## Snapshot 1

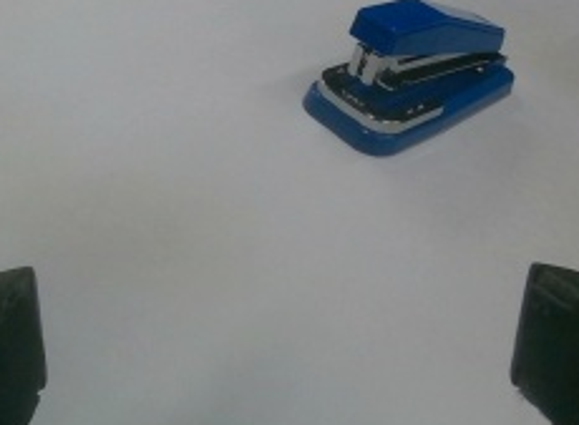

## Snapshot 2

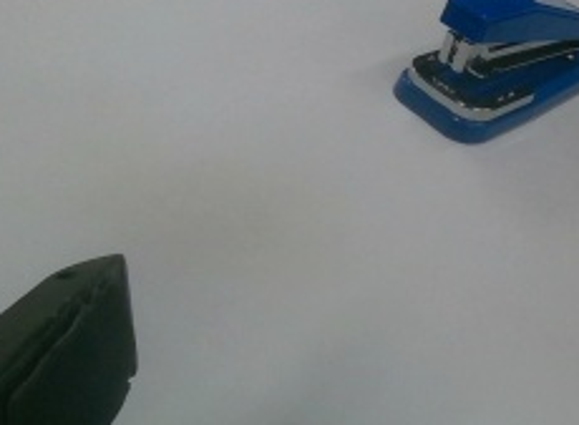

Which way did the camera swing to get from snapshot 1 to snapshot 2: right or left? Left.
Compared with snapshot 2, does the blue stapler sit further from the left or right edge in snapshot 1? Right.
